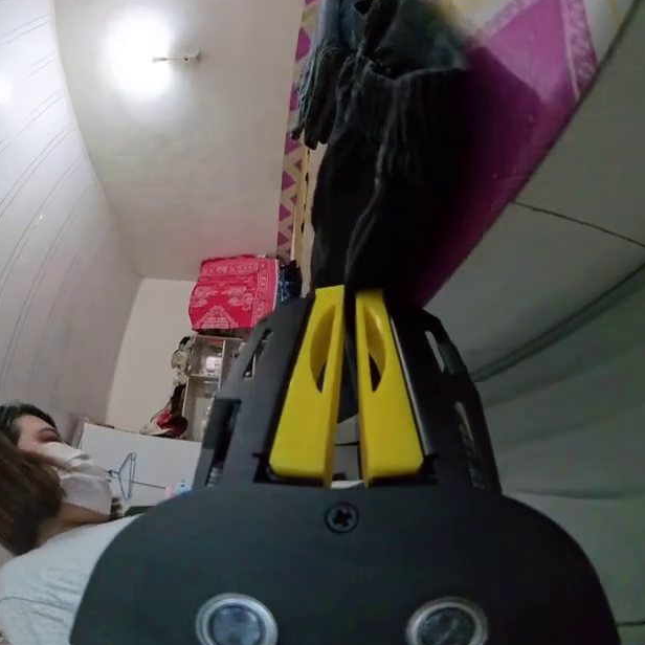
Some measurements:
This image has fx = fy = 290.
### More than 6.7 m between the camera and point 140,374? Yes or no?
no

### Depth check: is point 147,127 in front of point 185,271 from the camera's point of view? Yes or no?
yes

### Camera-to-point 173,335 range, in m?
3.43

### Let me know the depth of point 220,248. I need it in m.
3.26

### How far are point 185,271 and point 147,127 from each other, in m?
2.01

### Is point 217,306 more distant from the camera than 8 m? Yes or no?
no

### Give me the depth of point 207,240. I need it in m.
3.12

